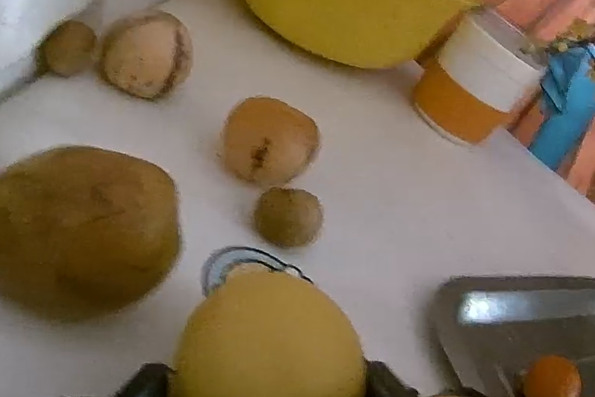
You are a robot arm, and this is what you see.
Give the depth of the small brownish fruit at (272, 141) relative to the camera. (Unit: m) Number only.
=> 0.240
Is the breadth of the small brownish fruit at (272, 141) smaller than 0.03 metres?
=> no
Which is further off, the orange-and-white cup at (483, 70) or the metal tray at (496, 327)?
=> orange-and-white cup
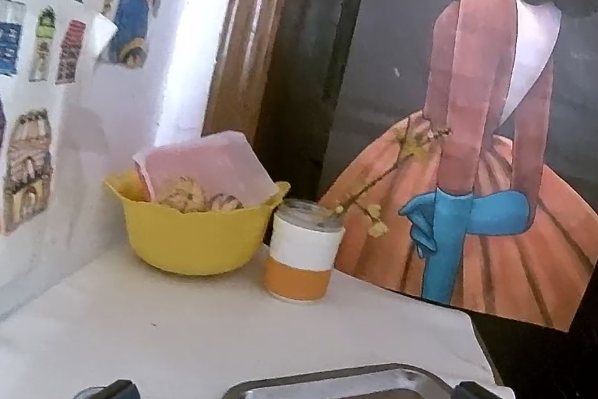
Give the depth of the yellow bowl at (180, 243) relative to the camera. (Unit: m) Number only.
=> 0.514
Is the breadth of the orange-and-white cup at (307, 234) smaller than 0.1 metres?
=> yes
